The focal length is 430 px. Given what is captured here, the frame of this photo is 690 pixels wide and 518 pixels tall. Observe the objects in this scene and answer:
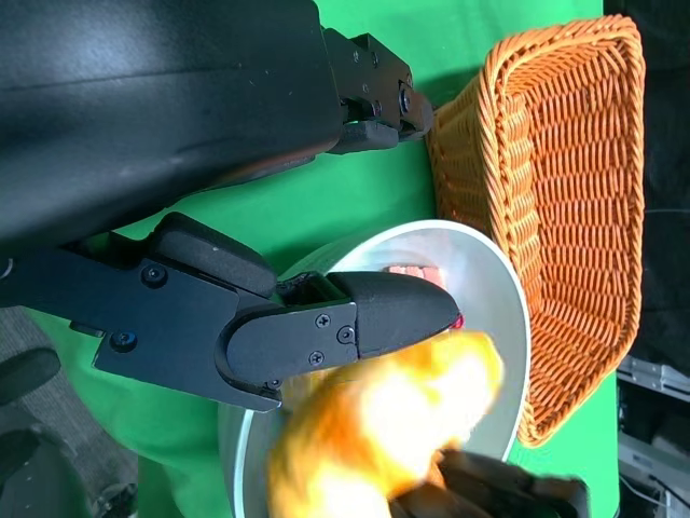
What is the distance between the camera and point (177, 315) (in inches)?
3.46

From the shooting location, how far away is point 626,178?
0.35 metres

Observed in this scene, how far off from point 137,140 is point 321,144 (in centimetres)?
4.0

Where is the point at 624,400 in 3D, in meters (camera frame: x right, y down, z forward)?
(0.860, 0.444, 1.318)

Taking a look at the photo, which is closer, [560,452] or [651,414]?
[560,452]

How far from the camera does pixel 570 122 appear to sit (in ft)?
1.17

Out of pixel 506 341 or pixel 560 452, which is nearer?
pixel 506 341

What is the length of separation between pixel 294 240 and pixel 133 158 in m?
0.20

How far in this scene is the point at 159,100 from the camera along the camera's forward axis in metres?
0.06

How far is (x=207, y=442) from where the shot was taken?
0.823 feet

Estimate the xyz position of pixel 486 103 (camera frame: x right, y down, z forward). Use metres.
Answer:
(0.073, -0.085, 0.228)

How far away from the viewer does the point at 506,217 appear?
24.8cm

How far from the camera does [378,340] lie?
115 millimetres

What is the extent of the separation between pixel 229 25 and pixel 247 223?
0.18 meters

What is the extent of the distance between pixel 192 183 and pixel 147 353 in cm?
3.9

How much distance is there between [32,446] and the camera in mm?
542

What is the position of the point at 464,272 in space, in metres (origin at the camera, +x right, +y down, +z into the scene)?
(0.068, 0.008, 0.259)

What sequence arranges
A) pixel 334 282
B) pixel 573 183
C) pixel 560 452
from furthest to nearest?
pixel 560 452, pixel 573 183, pixel 334 282

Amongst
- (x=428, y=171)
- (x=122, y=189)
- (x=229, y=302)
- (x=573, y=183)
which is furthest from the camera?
(x=573, y=183)

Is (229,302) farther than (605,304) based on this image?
No

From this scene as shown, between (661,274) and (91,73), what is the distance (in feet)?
3.23

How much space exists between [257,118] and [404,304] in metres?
0.07

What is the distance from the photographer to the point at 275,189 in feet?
0.83
